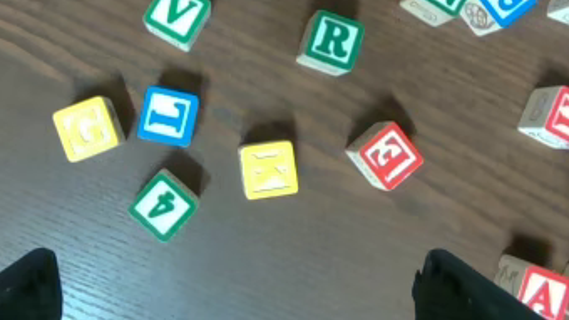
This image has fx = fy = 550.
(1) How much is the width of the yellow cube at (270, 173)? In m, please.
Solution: Around 0.030 m.
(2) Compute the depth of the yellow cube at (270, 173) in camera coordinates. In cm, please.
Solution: Around 31.4 cm.
